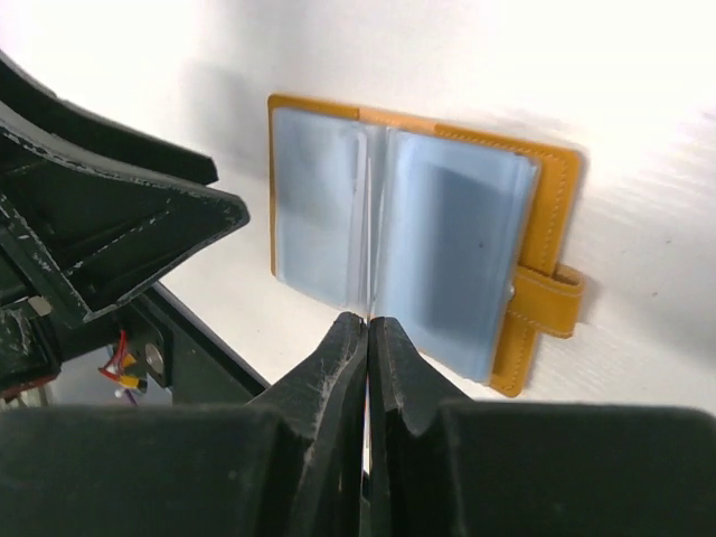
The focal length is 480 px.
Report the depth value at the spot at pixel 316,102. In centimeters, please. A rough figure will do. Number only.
24

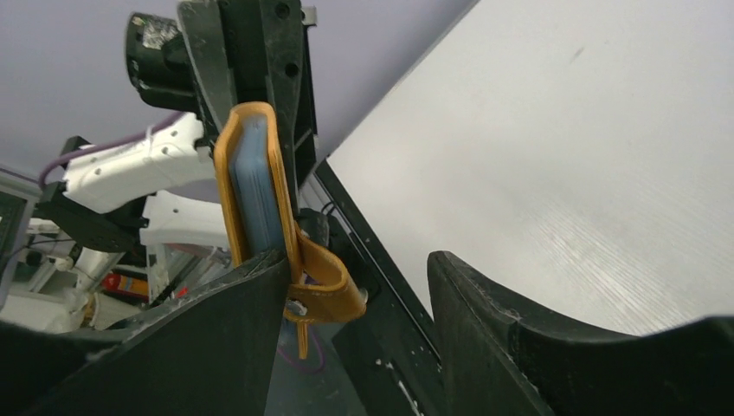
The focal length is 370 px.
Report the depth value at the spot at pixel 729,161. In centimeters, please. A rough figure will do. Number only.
40

